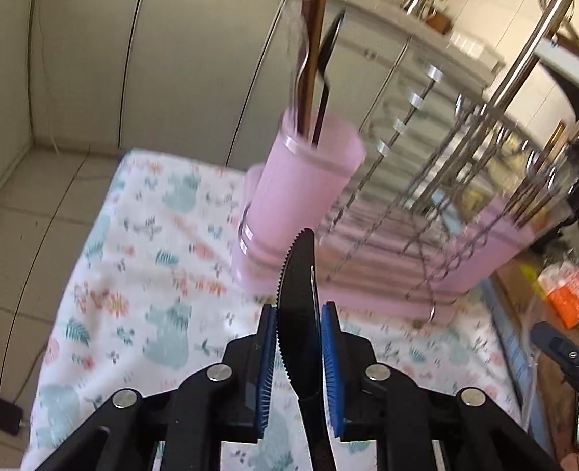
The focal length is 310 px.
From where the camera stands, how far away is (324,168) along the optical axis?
0.19 meters

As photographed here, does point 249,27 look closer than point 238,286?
No

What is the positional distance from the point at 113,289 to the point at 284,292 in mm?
189

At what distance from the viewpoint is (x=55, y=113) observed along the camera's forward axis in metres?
0.80

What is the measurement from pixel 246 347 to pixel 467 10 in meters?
1.56

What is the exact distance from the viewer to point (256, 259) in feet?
0.88

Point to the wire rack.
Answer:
(425, 202)

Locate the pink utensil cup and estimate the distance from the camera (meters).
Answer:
(306, 182), 0.203 meters

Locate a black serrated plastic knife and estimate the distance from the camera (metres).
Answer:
(298,304), 0.124 metres

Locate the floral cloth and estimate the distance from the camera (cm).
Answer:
(135, 304), 24.0 cm

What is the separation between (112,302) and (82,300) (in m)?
0.03

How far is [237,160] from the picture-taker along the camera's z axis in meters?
1.08

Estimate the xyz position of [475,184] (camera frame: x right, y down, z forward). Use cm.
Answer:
(37.1, -10.1, 54.4)

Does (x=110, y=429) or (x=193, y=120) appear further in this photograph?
(x=193, y=120)

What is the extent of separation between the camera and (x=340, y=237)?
0.34 m

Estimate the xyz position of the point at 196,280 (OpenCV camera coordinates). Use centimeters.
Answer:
(-8.5, 4.1, 27.7)

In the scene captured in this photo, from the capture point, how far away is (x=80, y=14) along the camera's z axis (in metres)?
0.58

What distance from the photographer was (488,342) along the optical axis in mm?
354

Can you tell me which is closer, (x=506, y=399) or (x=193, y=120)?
(x=506, y=399)

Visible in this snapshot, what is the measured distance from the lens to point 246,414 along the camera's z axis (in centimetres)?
7.0

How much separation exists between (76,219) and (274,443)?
888mm
